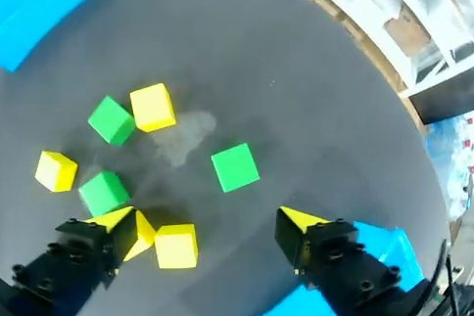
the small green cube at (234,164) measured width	2.9 cm
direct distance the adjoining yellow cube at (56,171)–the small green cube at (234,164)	16.1 cm
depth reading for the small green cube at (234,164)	15.0 cm
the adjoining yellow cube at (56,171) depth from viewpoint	14.8 cm
